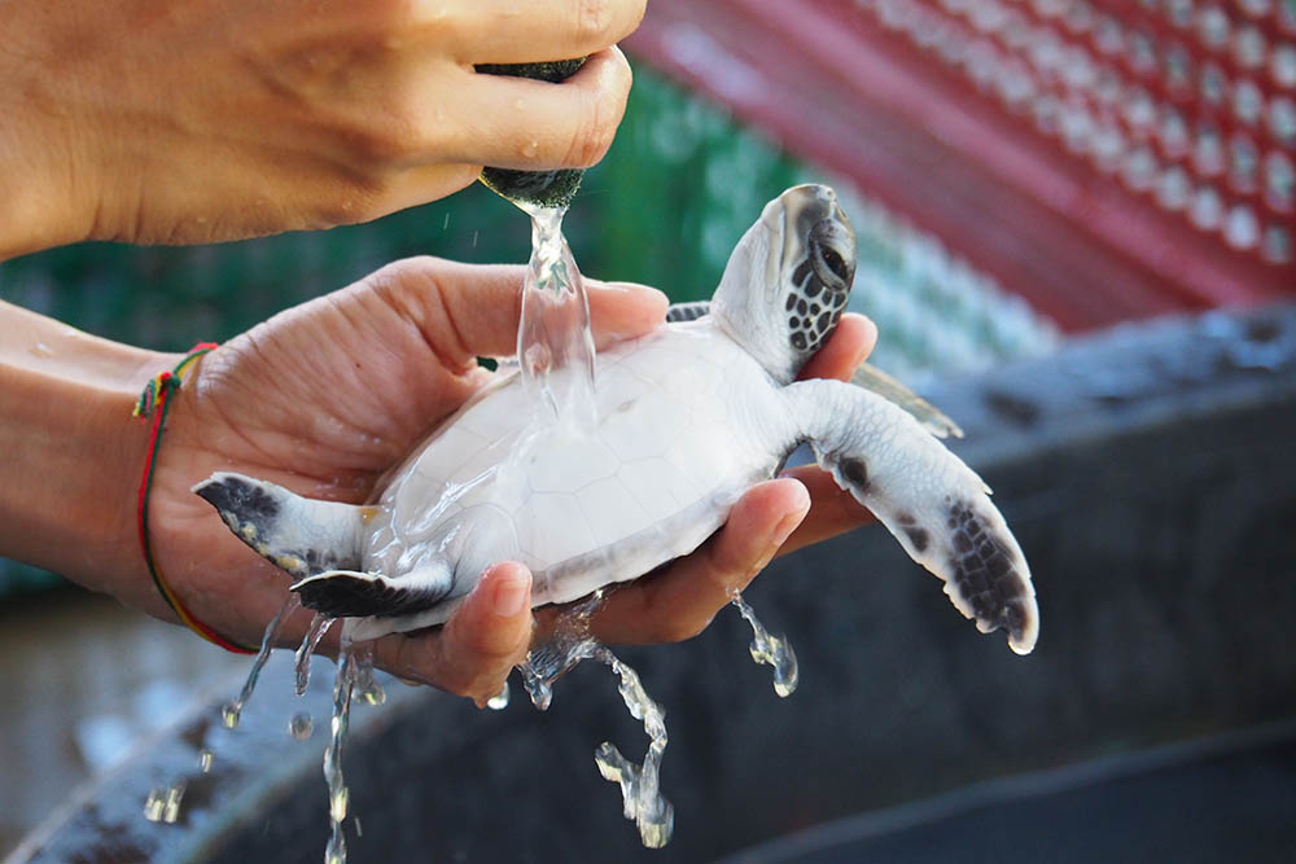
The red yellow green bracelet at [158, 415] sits 45 cm from the camera.
